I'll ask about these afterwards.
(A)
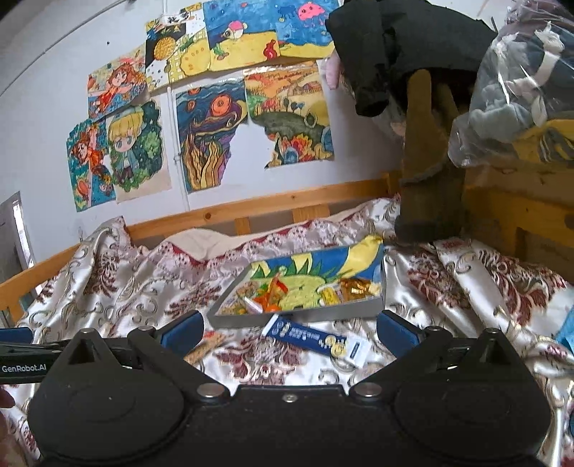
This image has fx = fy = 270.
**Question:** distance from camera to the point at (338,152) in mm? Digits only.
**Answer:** 868

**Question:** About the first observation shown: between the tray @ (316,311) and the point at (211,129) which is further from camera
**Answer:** point at (211,129)

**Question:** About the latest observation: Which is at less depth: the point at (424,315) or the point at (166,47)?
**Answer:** point at (424,315)

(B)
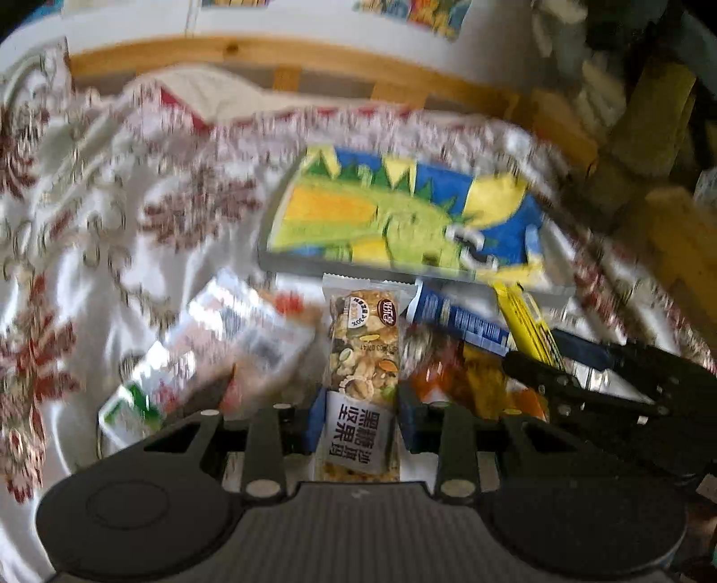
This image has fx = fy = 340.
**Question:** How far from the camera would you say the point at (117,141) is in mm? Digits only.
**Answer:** 319

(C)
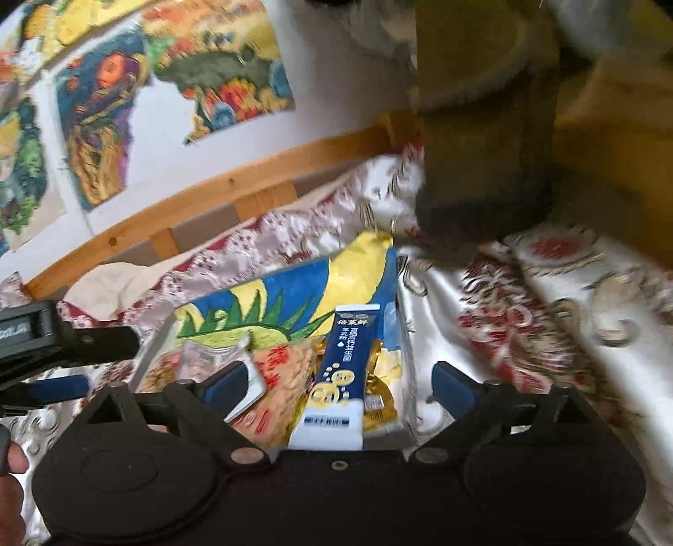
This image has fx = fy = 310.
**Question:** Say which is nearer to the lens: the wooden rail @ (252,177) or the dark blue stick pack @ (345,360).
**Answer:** dark blue stick pack

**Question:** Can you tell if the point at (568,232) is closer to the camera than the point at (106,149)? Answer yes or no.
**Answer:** yes

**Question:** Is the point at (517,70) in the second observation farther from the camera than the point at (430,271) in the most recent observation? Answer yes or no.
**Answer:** yes

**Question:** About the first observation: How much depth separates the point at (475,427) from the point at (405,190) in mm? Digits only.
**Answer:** 439

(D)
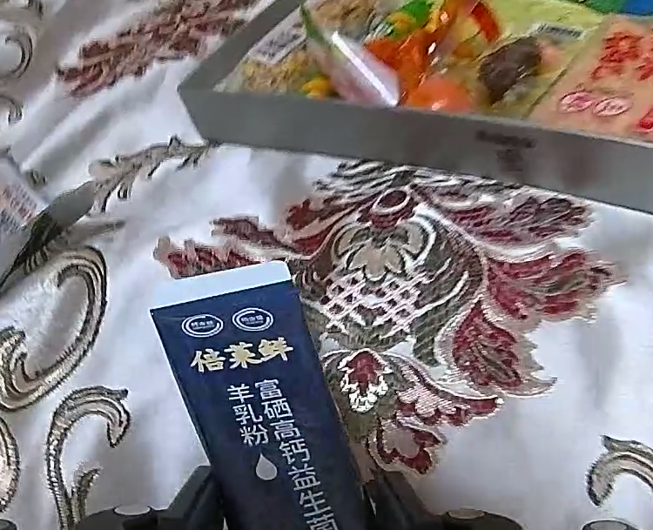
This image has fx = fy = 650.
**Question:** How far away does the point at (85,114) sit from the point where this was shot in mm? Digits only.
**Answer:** 364

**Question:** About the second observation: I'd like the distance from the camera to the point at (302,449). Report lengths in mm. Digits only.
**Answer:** 95

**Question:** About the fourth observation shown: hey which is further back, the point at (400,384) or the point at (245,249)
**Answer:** point at (245,249)

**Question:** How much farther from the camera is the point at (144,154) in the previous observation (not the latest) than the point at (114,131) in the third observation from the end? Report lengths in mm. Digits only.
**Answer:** 214

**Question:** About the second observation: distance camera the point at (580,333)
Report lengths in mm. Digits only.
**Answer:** 371

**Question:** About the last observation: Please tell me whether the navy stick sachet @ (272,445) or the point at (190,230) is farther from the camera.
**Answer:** point at (190,230)

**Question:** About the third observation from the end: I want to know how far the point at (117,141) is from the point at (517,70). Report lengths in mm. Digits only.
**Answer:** 847

